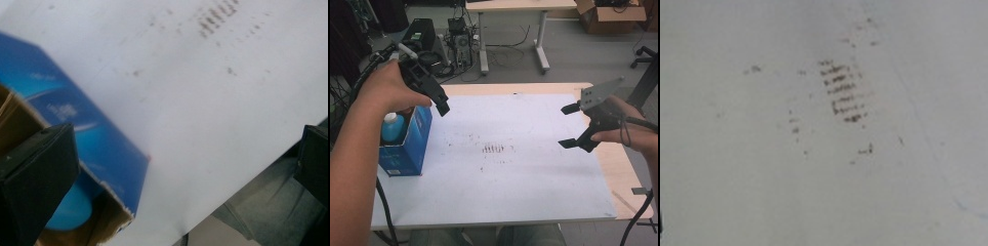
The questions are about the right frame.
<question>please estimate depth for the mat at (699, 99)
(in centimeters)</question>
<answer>35.3 cm</answer>
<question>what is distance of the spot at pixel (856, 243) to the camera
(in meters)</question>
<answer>0.310 m</answer>
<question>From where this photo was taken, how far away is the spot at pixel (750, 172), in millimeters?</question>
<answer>326 mm</answer>
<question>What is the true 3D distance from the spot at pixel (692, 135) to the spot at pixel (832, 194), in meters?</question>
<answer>0.129 m</answer>
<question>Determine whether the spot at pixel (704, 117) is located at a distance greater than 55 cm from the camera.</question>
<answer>No</answer>
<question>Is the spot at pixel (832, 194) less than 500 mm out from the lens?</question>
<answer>Yes</answer>
